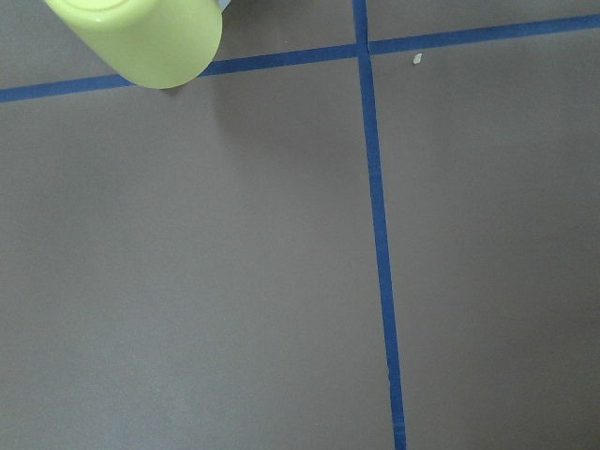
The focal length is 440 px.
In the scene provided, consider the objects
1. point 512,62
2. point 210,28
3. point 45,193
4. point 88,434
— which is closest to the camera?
point 210,28

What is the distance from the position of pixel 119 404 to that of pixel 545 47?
0.438 meters

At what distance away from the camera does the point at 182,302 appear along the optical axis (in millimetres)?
353

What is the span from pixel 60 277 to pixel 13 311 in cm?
5.1

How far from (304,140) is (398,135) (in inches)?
2.84

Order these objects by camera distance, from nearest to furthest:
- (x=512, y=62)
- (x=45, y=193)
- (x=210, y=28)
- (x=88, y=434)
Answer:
1. (x=210, y=28)
2. (x=512, y=62)
3. (x=45, y=193)
4. (x=88, y=434)

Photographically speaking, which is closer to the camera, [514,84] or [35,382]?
[514,84]

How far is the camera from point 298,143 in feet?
1.101

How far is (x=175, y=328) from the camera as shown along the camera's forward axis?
0.356m

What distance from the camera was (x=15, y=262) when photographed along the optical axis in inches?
13.91

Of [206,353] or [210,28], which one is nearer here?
[210,28]

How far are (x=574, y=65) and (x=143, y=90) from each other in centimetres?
32.4

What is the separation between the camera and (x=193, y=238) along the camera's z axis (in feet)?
1.137

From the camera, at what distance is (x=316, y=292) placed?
0.349 metres

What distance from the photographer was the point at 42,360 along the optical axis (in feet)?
1.189

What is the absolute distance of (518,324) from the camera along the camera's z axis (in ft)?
1.137

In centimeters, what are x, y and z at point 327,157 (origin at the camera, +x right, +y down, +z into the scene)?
(2.1, -5.4, 33.6)

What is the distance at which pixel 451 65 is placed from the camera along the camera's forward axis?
0.325 meters

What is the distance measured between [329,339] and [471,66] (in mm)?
237

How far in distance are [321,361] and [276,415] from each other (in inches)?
2.38

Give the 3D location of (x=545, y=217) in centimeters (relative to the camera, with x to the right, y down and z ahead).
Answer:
(18.9, -0.8, 33.6)

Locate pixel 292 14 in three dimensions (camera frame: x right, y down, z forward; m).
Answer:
(-0.006, -0.159, 0.325)
